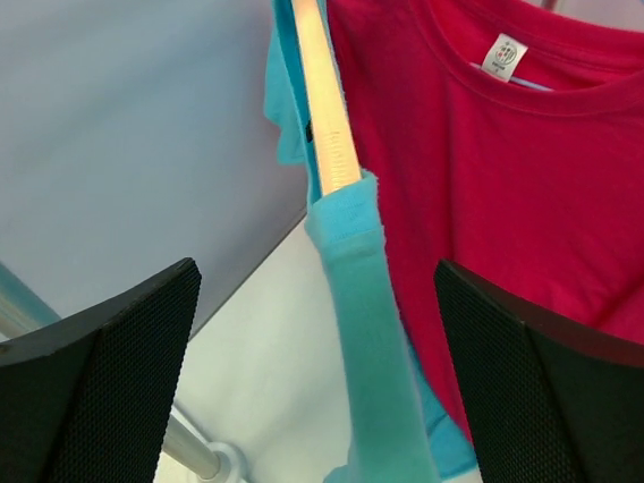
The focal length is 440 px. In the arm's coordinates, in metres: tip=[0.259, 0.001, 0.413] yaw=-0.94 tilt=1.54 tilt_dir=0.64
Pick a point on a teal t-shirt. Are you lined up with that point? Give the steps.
Teal t-shirt: pixel (406, 440)
Where the gripper would land if lowered straight down: (318, 274)
Error right in the picture: about 0.026 m
Error up in the picture: about -0.045 m
Picture right, in the arm's axes = (cos(yaw), sin(yaw)) = (cos(-0.94), sin(-0.94)) = (0.590, -0.808)
Picture up, in the arm's axes = (-sin(yaw), cos(yaw)) = (0.808, 0.590)
Move = error right * picture right + error up * picture up = 0.026 * (0.590, -0.808) + (-0.045) * (0.808, 0.590) = (-0.021, -0.048) m
New position = tip + move = (0.259, 0.001) + (-0.021, -0.048) = (0.238, -0.047) m
Distance to move = sqrt((-0.021)^2 + (-0.048)^2) = 0.052 m
Lined up (within 0.02 m)? 0.052 >= 0.02, so no
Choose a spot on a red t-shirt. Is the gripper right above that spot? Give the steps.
Red t-shirt: pixel (547, 191)
Where the gripper would land if lowered straight down: (318, 274)
Error right in the picture: about 0.174 m
Error up in the picture: about 0.172 m
Picture right, in the arm's axes = (cos(yaw), sin(yaw)) = (cos(-0.94), sin(-0.94)) = (0.590, -0.808)
Picture up, in the arm's axes = (-sin(yaw), cos(yaw)) = (0.808, 0.590)
Move = error right * picture right + error up * picture up = 0.174 * (0.590, -0.808) + 0.172 * (0.808, 0.590) = (0.242, -0.039) m
New position = tip + move = (0.259, 0.001) + (0.242, -0.039) = (0.501, -0.038) m
Distance to move = sqrt(0.242^2 + (-0.039)^2) = 0.245 m
Lined up (within 0.02 m)? 0.245 >= 0.02, so no
